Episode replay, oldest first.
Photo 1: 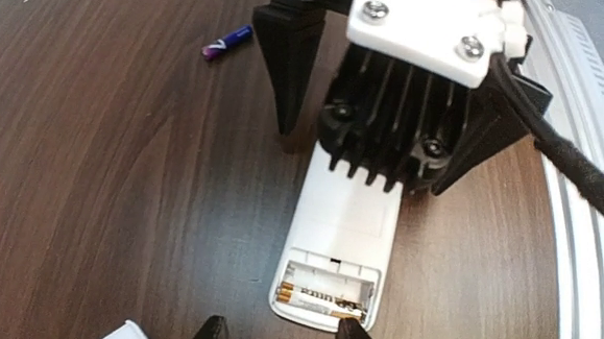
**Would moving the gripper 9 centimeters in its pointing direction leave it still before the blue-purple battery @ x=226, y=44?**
Yes

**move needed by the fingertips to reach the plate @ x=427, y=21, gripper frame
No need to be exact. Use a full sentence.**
Expressed in the hand's own frame, the displacement to the plate @ x=427, y=21 is 4 centimeters right, 8 centimeters up and 2 centimeters forward.

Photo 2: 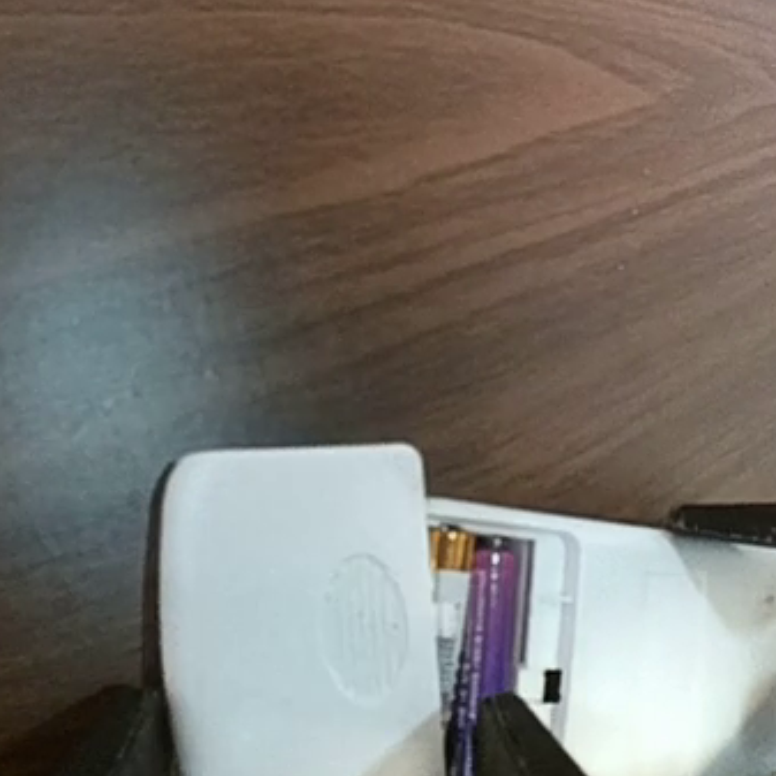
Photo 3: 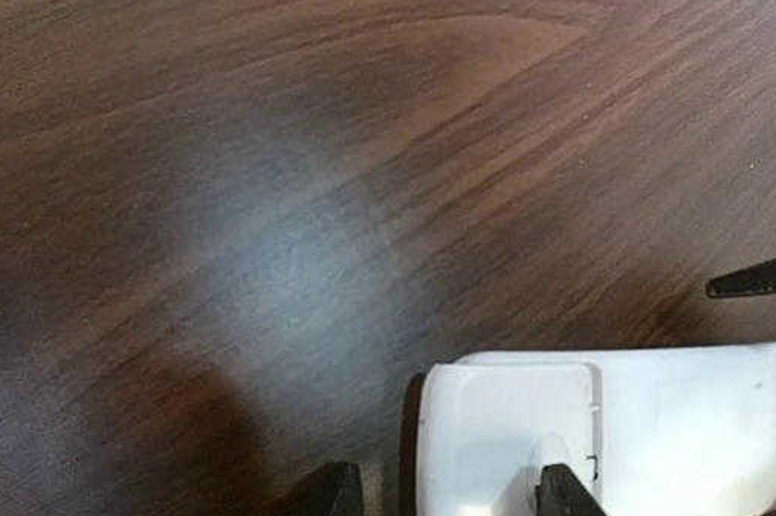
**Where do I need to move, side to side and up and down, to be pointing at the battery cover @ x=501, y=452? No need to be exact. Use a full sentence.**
To aim the arm at the battery cover @ x=501, y=452, jog it 1 centimeter right and 1 centimeter up.

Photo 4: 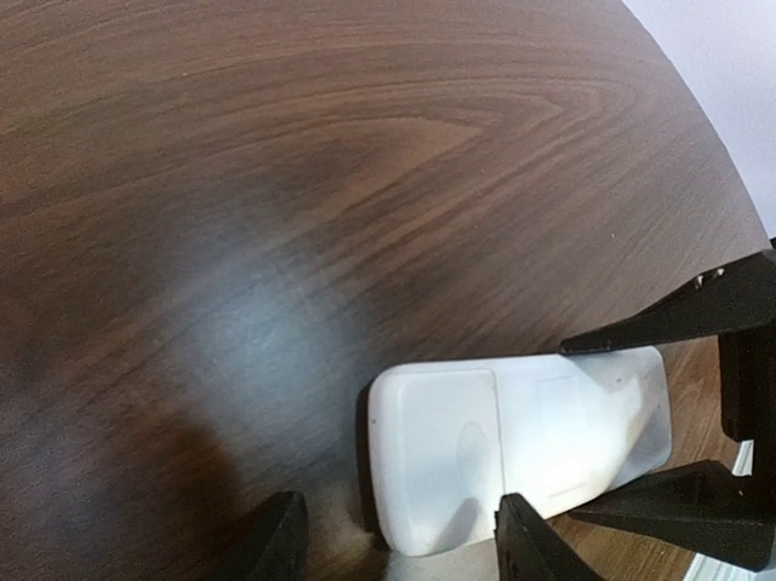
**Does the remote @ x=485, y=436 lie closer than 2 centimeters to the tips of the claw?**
No

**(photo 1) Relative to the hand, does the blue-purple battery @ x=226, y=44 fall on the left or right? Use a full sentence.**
Compared with the jaws, the blue-purple battery @ x=226, y=44 is off to the left.

